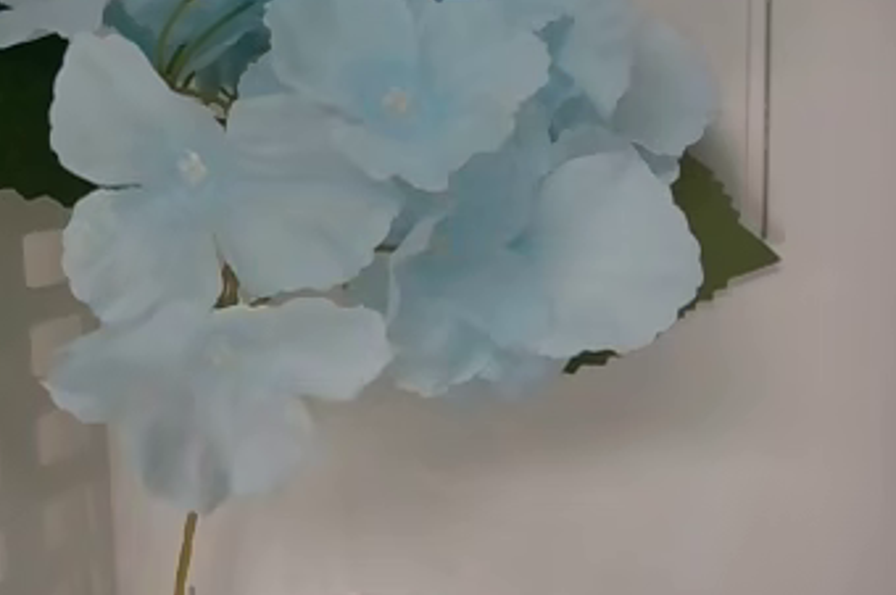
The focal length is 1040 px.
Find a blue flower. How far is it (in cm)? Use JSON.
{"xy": [201, 412], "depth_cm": 19.6}
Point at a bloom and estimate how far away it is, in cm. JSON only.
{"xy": [275, 196], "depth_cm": 18.0}
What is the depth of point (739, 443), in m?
0.26
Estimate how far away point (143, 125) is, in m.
0.18
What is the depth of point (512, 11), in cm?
18.9
